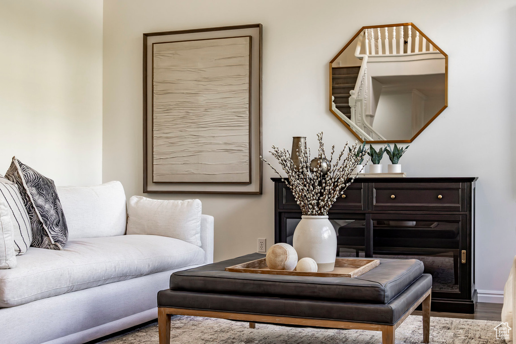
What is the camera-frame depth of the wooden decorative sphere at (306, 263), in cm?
208.0
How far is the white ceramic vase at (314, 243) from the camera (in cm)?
221.9
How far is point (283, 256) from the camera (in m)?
2.11
